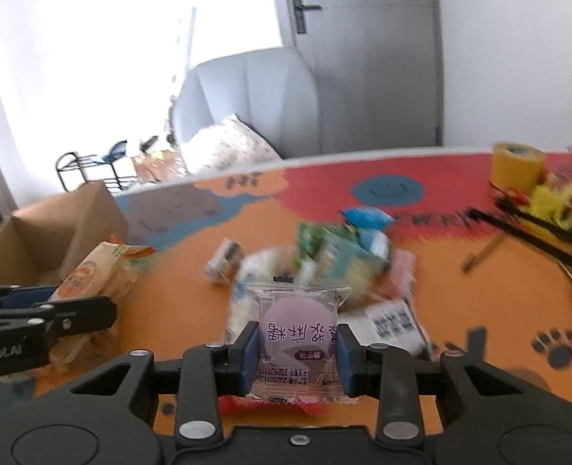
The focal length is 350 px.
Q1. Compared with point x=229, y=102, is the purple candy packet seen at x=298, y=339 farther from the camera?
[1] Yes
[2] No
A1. 2

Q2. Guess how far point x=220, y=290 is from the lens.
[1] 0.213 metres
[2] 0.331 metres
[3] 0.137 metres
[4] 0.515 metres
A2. 2

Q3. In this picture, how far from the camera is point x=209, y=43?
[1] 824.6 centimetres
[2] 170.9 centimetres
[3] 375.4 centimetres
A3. 2

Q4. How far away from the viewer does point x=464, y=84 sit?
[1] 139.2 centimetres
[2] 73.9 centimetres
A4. 1

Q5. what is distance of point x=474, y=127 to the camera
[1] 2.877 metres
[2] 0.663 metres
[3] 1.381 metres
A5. 3

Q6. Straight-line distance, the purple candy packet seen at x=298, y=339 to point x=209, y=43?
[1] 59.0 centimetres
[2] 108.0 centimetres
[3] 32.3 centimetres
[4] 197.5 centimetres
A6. 4

